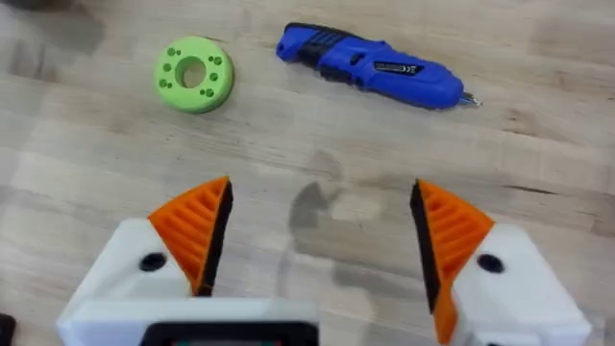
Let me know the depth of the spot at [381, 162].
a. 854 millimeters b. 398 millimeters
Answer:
b
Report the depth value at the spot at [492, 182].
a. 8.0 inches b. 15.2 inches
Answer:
b
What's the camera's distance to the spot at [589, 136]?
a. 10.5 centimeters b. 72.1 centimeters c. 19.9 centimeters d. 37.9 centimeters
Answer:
d
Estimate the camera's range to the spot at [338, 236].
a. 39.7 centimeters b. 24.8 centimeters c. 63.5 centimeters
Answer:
a
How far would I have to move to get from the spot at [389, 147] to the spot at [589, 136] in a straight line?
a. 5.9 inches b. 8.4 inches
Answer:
b
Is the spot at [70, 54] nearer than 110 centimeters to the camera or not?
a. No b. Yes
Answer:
b
